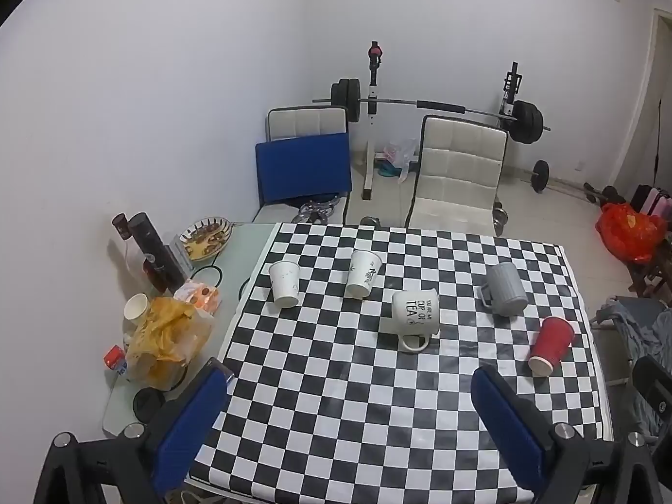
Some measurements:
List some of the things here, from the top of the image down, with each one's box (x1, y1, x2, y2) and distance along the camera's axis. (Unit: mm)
- barbell: [313, 78, 550, 144]; 1581 mm
- white chair: [254, 105, 348, 224]; 1320 mm
- white chair: [406, 115, 507, 236]; 1230 mm
- blue board: [256, 133, 352, 203]; 1347 mm
- black bottle: [128, 212, 186, 294]; 575 mm
- patterned bowl: [179, 217, 233, 263]; 809 mm
- white paper cup: [345, 250, 382, 299]; 659 mm
- white paper cup: [269, 261, 299, 309]; 657 mm
- gray mug: [480, 262, 528, 317]; 592 mm
- white mug: [392, 289, 440, 353]; 550 mm
- white paper cup: [123, 294, 149, 325]; 578 mm
- yellow plastic bag: [126, 297, 212, 391]; 461 mm
- red paper cup: [529, 317, 574, 377]; 503 mm

